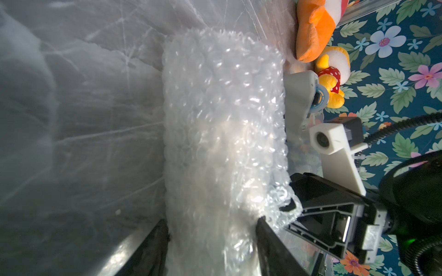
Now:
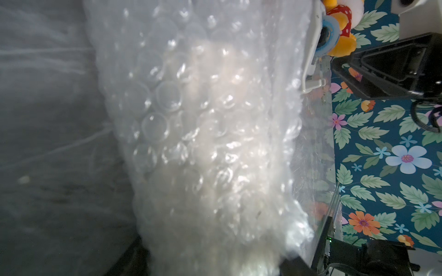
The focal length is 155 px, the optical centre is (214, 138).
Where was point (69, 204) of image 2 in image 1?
[137, 230]
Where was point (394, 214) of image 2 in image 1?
[382, 256]
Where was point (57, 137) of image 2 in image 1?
[137, 182]
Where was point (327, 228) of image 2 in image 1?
[318, 266]
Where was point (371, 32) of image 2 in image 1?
[358, 87]
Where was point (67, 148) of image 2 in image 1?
[141, 190]
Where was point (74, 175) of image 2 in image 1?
[142, 209]
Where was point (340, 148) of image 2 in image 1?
hidden
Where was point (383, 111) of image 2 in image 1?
[369, 156]
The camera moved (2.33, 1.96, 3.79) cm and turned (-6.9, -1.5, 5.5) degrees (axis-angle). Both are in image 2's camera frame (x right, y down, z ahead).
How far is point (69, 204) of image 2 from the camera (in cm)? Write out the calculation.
Match in image 1: (137, 230)
Lens distortion: small, but non-square pixels can throw off triangulation
Depth: about 7.0 cm
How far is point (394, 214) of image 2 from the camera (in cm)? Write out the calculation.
Match in image 1: (382, 256)
Lens distortion: small, but non-square pixels can throw off triangulation
Depth: about 52.0 cm
